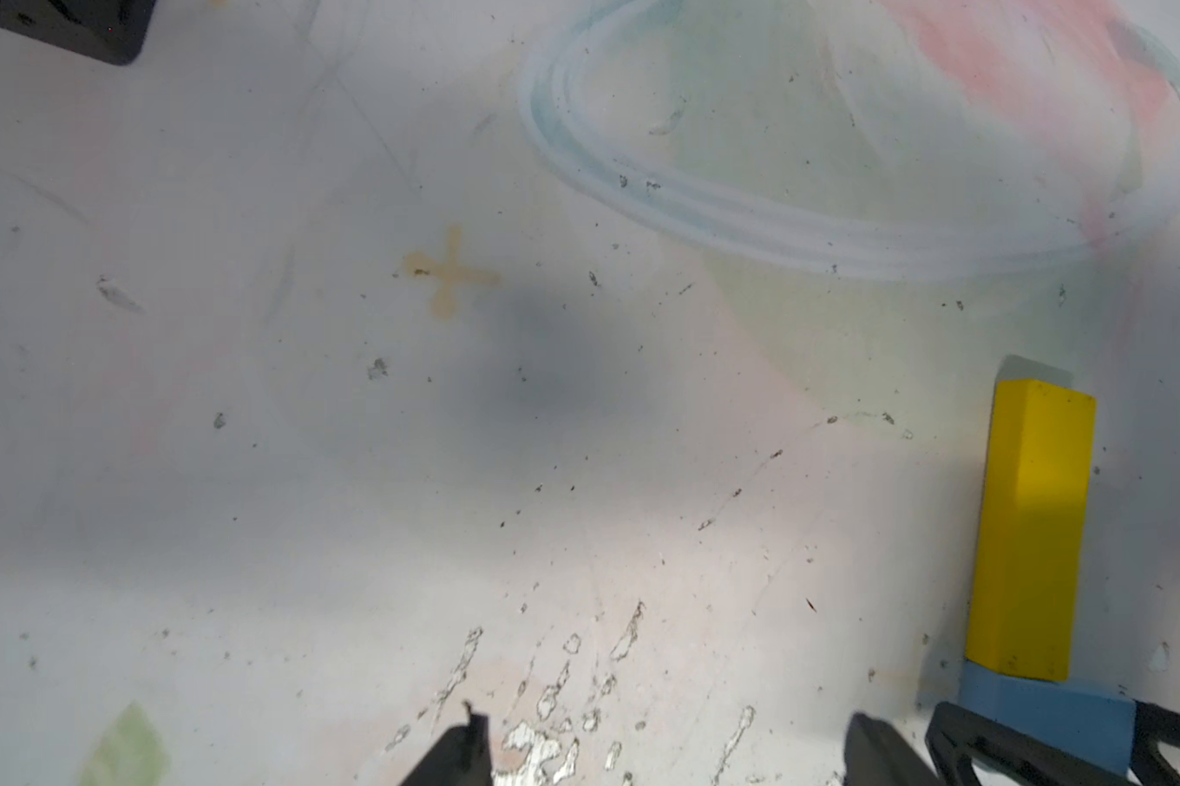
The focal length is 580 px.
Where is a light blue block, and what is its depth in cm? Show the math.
Location: (1076, 717)
Endpoints: (963, 670), (1132, 740)
Size in the image = sqrt((1132 - 963)^2 + (740 - 670)^2) = 183 px
True size ≈ 6.1 cm
Distance from the camera = focal length * true size / size in the image = 580 * 6.1 / 183 = 19.3 cm
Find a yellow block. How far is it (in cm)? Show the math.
Location: (1035, 492)
Endpoints: (979, 523), (1081, 534)
Size in the image = sqrt((1081 - 979)^2 + (534 - 523)^2) = 103 px
True size ≈ 3.3 cm
Distance from the camera = focal length * true size / size in the image = 580 * 3.3 / 103 = 18.6 cm
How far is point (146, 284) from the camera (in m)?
0.138
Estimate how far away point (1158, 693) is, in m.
0.222
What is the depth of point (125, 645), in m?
0.134
